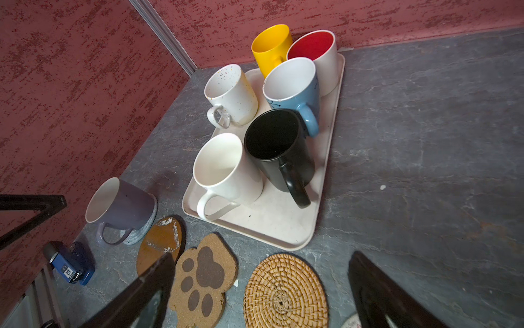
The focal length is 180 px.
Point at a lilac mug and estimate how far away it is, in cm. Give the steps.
Pixel: (121, 206)
Edges: (91, 199), (140, 227)
Span in the image = √((140 − 91)² + (227 − 199)²) = 56 px
Physical span ≈ 11.3 cm
Depth = focal length × physical span / span in the image = 180 × 11.3 / 56 = 36.3 cm
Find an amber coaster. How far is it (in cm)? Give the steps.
Pixel: (284, 296)
Edges: (245, 291), (323, 290)
Span in the image = √((323 − 245)² + (291 − 290)²) = 78 px
Physical span ≈ 10.3 cm
Depth = focal length × physical span / span in the image = 180 × 10.3 / 78 = 23.8 cm
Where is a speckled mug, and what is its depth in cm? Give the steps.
Pixel: (239, 104)
Edges: (212, 106), (251, 86)
Span in the image = √((251 − 212)² + (106 − 86)²) = 44 px
Physical span ≈ 8.6 cm
Depth = focal length × physical span / span in the image = 180 × 8.6 / 44 = 35.2 cm
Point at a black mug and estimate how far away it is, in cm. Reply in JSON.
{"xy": [275, 146], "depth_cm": 30.1}
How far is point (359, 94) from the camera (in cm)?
33.3
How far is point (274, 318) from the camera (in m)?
0.224
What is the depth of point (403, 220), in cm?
22.0
